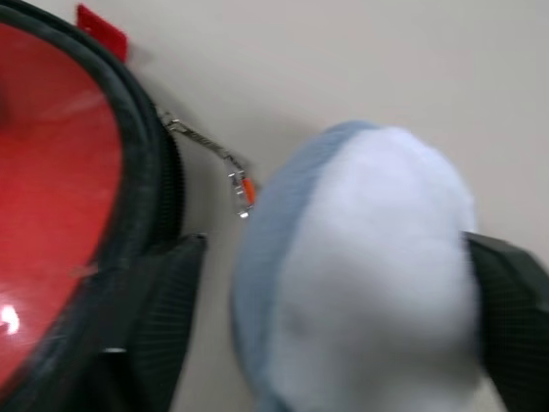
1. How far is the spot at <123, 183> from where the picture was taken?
12.7 centimeters
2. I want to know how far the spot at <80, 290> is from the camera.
10.8 centimeters
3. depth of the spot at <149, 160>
12.9 centimeters
